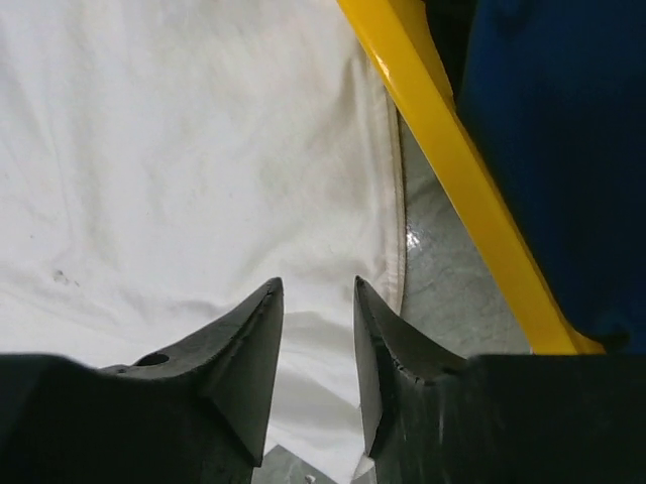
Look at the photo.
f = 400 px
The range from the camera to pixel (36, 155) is 0.244 m.
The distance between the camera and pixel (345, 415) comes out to 0.251 m.
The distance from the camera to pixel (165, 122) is 0.209 m.
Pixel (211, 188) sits 0.216 m from the camera.
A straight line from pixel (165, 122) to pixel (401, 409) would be 0.202 m long.
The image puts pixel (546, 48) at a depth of 0.110 m.
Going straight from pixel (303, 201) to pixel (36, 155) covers 0.177 m.
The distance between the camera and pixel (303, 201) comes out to 0.203 m.
